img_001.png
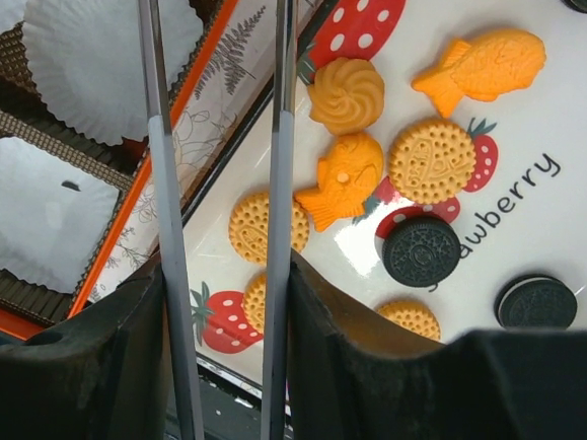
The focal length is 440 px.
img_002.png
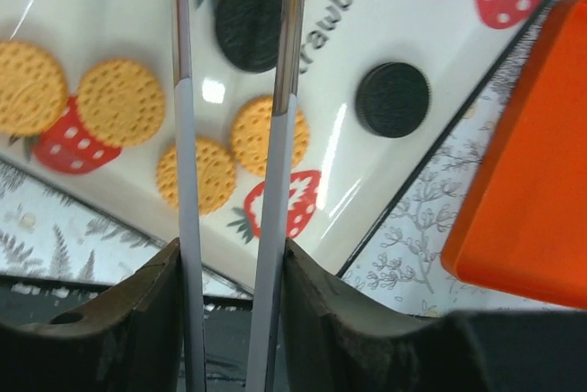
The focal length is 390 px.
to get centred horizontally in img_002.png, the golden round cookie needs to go right.
